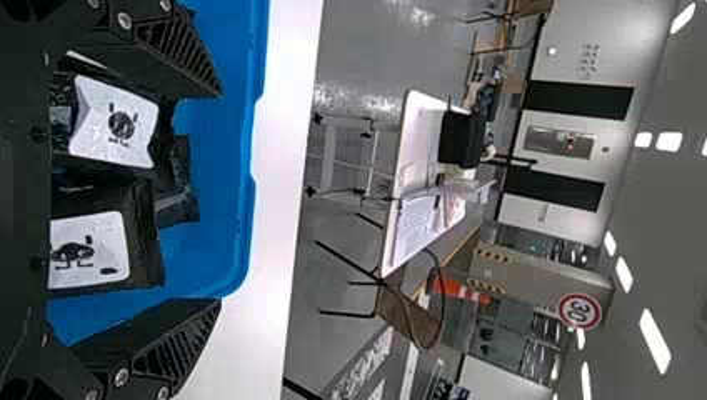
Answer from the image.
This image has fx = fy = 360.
what is distance of the labelled packet seen at (92, 250) to the camera
Reply in plain English.
The labelled packet seen at (92, 250) is at a depth of 0.8 ft.
What is the distance between the camera and pixel (411, 324)? Reply in plain English.
The z-distance from the camera to pixel (411, 324) is 6.2 ft.
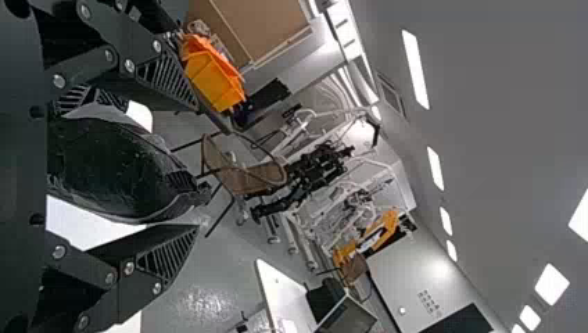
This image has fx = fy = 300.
what is distance of the black packet seen at (114, 169) to the camera
Reply in plain English.
The black packet seen at (114, 169) is at a depth of 0.5 ft.
What is the distance between the camera and pixel (387, 222)? Reply in plain English.
The z-distance from the camera to pixel (387, 222) is 19.9 ft.
